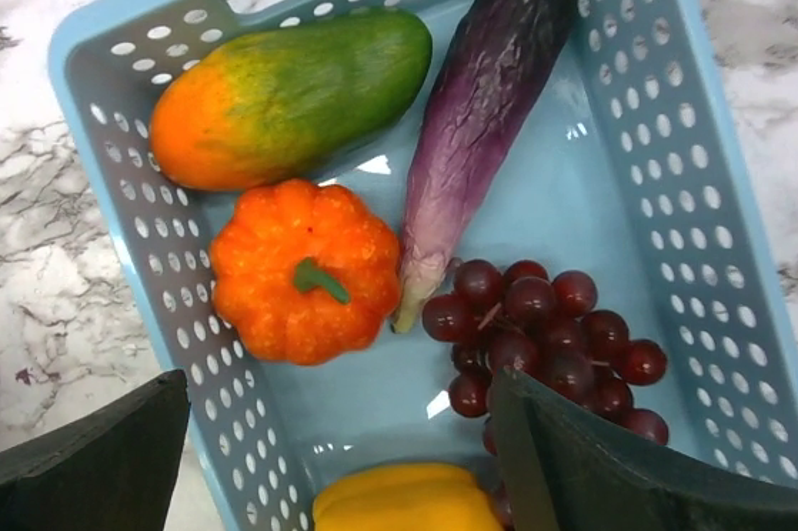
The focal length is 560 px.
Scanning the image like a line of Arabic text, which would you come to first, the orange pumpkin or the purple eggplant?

the purple eggplant

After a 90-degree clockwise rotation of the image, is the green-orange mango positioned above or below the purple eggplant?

above

